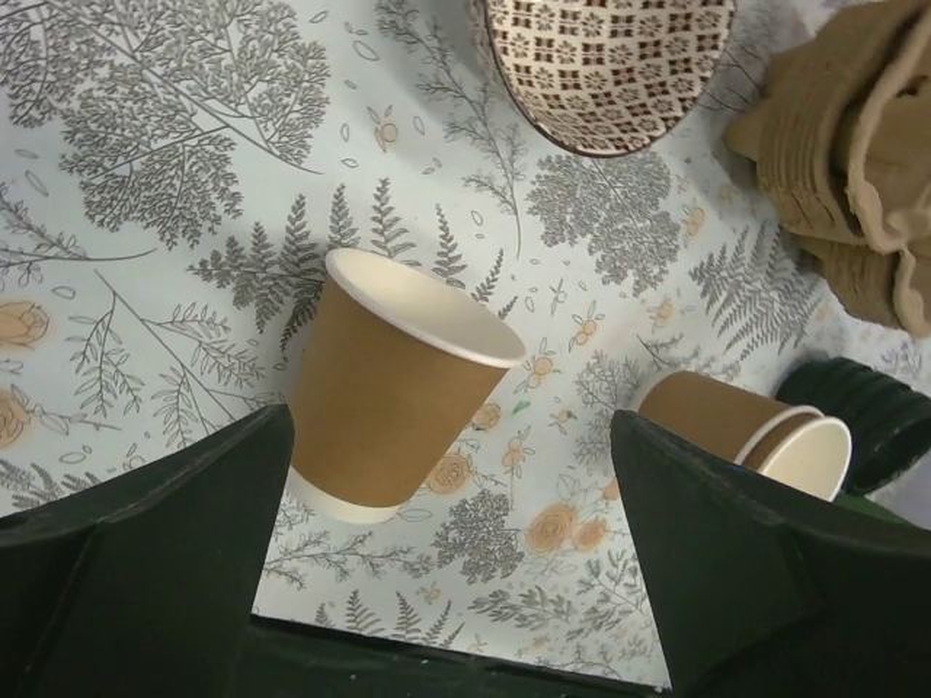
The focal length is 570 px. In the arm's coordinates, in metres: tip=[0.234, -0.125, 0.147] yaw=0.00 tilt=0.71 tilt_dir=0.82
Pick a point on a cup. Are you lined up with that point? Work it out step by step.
Cup: pixel (405, 355)
Going straight down, the gripper lands at: (364, 350)
Error right in the picture ≈ 0.010 m
Error up in the picture ≈ 0.000 m
Picture right, in the arm's axes = (cos(yaw), sin(yaw)) = (cos(0.00), sin(0.00)) = (1.000, 0.000)
Picture up, in the arm's axes = (-sin(yaw), cos(yaw)) = (0.000, 1.000)
Move = error right · picture right + error up · picture up = 0.010 · (1.000, 0.000) + 0.000 · (0.000, 1.000) = (0.010, 0.000) m
Target = tip + move = (0.234, -0.125) + (0.010, 0.000) = (0.244, -0.125) m
Distance to move = √(0.010² + 0.000²) = 0.010 m
Lined up (within 0.02 m)? 0.010 < 0.02, so yes
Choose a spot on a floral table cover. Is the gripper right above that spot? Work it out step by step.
Floral table cover: pixel (198, 144)
Going straight down, the gripper lands at: (364, 350)
Error right in the picture ≈ -0.035 m
Error up in the picture ≈ 0.065 m
Picture right, in the arm's axes = (cos(yaw), sin(yaw)) = (cos(0.00), sin(0.00)) = (1.000, 0.000)
Picture up, in the arm's axes = (-sin(yaw), cos(yaw)) = (0.000, 1.000)
Move = error right · picture right + error up · picture up = -0.035 · (1.000, 0.000) + 0.065 · (0.000, 1.000) = (-0.035, 0.065) m
Target = tip + move = (0.234, -0.125) + (-0.035, 0.065) = (0.199, -0.060) m
Distance to move = √((-0.035)² + 0.065²) = 0.074 m
Lined up (within 0.02 m)? 0.074 ≥ 0.02, so no
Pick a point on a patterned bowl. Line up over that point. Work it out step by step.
Patterned bowl: pixel (602, 73)
Going straight down, the gripper lands at: (364, 350)
Error right in the picture ≈ 0.134 m
Error up in the picture ≈ 0.095 m
Picture right, in the arm's axes = (cos(yaw), sin(yaw)) = (cos(0.00), sin(0.00)) = (1.000, 0.000)
Picture up, in the arm's axes = (-sin(yaw), cos(yaw)) = (0.000, 1.000)
Move = error right · picture right + error up · picture up = 0.134 · (1.000, 0.000) + 0.095 · (0.000, 1.000) = (0.134, 0.095) m
Target = tip + move = (0.234, -0.125) + (0.134, 0.095) = (0.368, -0.030) m
Distance to move = √(0.134² + 0.095²) = 0.164 m
Lined up already (within 0.02 m)? 0.164 ≥ 0.02, so no
